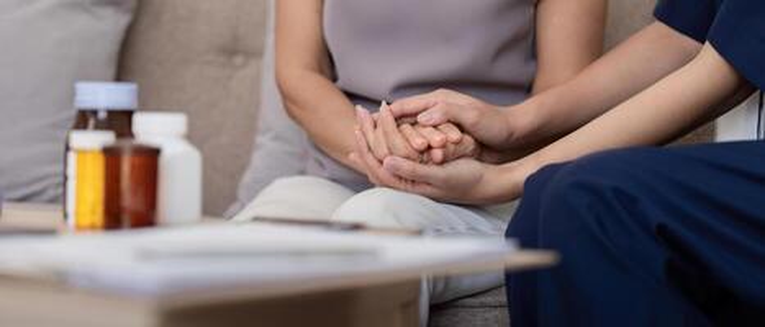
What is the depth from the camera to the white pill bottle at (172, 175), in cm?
148.0
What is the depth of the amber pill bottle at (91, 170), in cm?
155.0
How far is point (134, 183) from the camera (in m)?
1.42
